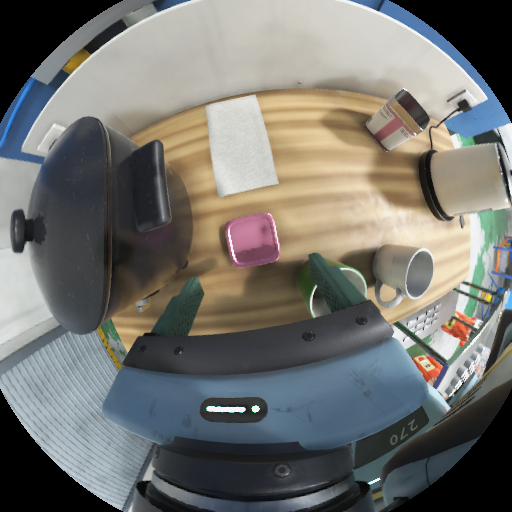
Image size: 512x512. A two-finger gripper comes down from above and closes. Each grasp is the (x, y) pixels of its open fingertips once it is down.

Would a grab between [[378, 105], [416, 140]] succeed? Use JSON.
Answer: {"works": true}

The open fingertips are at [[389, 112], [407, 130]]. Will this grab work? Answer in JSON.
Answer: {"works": false, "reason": "too_narrow"}

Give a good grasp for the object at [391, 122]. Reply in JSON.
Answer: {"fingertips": [[379, 101], [413, 143]]}

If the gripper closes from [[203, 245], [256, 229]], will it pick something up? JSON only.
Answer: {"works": false, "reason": "finger_hits_object"}

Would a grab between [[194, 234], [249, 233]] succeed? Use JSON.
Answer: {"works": false, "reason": "finger_hits_object"}

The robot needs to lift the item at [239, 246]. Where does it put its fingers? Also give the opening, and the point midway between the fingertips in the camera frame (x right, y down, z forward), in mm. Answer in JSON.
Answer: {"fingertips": [[225, 245], [281, 234]], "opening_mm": 90, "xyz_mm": [-5, -25, 271]}

